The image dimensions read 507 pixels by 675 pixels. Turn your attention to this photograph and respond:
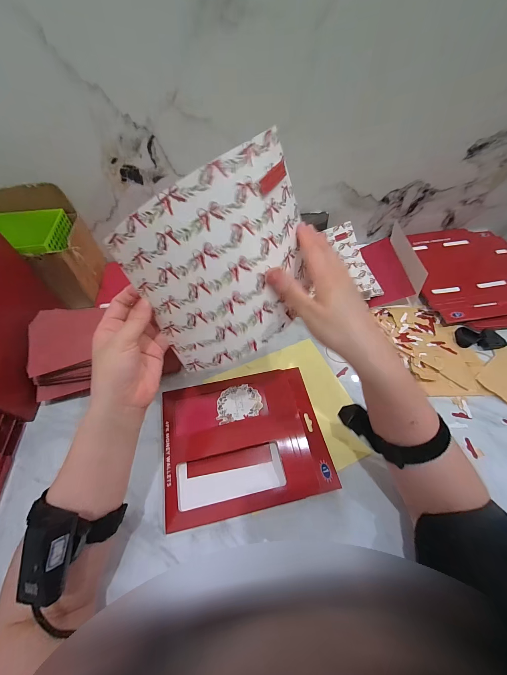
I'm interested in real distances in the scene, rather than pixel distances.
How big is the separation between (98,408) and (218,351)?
0.430 feet

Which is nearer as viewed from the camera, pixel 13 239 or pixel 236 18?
pixel 236 18

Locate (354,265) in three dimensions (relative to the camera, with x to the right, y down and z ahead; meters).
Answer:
(0.195, -0.140, 0.525)

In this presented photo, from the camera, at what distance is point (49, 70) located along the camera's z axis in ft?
1.212

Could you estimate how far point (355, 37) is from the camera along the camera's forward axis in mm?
374

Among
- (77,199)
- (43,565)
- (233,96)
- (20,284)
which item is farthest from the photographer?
(77,199)

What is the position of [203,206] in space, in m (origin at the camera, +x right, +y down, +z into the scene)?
(-0.042, -0.112, 0.230)

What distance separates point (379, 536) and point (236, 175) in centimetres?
43.9

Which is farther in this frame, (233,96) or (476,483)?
(233,96)

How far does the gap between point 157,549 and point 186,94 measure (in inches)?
24.65

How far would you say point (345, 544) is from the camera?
0.334 metres

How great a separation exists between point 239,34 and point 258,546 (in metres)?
0.670

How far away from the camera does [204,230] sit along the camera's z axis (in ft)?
0.781

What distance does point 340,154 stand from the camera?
0.499 m

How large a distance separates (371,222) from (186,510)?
65.1 centimetres

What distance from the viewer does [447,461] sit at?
30.2cm

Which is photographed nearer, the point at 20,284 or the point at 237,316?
the point at 237,316

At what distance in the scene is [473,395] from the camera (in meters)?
0.441

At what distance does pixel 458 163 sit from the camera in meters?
0.531

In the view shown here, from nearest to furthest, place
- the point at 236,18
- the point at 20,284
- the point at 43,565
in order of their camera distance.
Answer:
the point at 43,565 → the point at 236,18 → the point at 20,284

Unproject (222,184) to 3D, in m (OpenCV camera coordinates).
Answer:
(-0.027, -0.130, 0.229)

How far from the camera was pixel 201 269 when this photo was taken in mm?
253

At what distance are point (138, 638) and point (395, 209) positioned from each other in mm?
797
